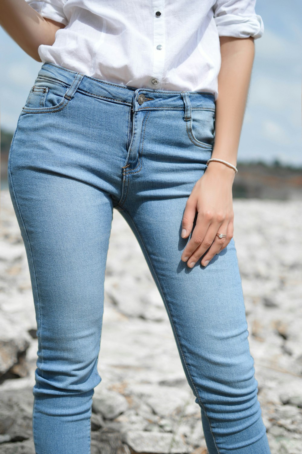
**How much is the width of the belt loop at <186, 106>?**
0.5 inches

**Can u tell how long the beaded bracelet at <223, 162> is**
2.3 inches

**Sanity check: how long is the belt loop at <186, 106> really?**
2.1 inches

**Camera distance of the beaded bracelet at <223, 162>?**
43.1 inches

